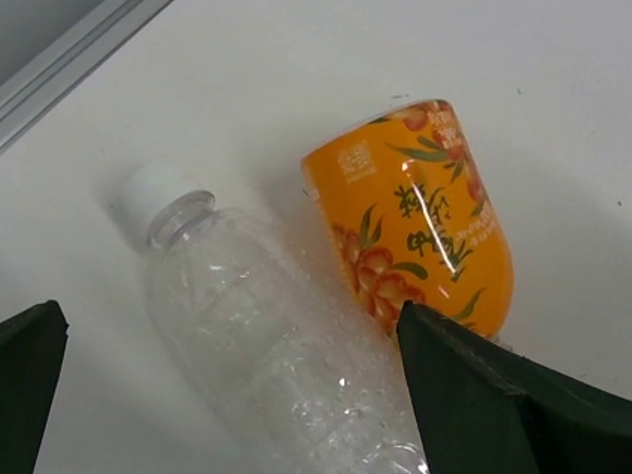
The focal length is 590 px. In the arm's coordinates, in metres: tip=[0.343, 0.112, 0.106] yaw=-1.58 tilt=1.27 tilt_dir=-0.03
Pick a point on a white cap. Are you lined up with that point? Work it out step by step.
White cap: at (158, 184)
Where the gripper would land if lowered straight down: (219, 379)
Error right in the picture ≈ -0.026 m
Error up in the picture ≈ 0.068 m
Picture right, in the arm's axes = (cos(yaw), sin(yaw)) = (cos(-1.58), sin(-1.58)) = (-0.009, -1.000)
Picture up, in the arm's axes = (-sin(yaw), cos(yaw)) = (1.000, -0.009)
Move = error right × picture right + error up × picture up = -0.026 × (-0.009, -1.000) + 0.068 × (1.000, -0.009) = (0.068, 0.025) m
Target = tip + move = (0.343, 0.112) + (0.068, 0.025) = (0.411, 0.137) m
Distance to move = √(0.068² + 0.025²) = 0.072 m
Lined up (within 0.02 m)? 0.072 ≥ 0.02, so no
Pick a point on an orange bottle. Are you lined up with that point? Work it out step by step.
Orange bottle: at (397, 188)
Where the gripper would land if lowered straight down: (219, 379)
Error right in the picture ≈ 0.058 m
Error up in the picture ≈ 0.056 m
Picture right, in the arm's axes = (cos(yaw), sin(yaw)) = (cos(-1.58), sin(-1.58)) = (-0.009, -1.000)
Picture up, in the arm's axes = (-sin(yaw), cos(yaw)) = (1.000, -0.009)
Move = error right × picture right + error up × picture up = 0.058 × (-0.009, -1.000) + 0.056 × (1.000, -0.009) = (0.055, -0.059) m
Target = tip + move = (0.343, 0.112) + (0.055, -0.059) = (0.398, 0.053) m
Distance to move = √(0.055² + (-0.059)²) = 0.081 m
Lined up (within 0.02 m)? 0.081 ≥ 0.02, so no
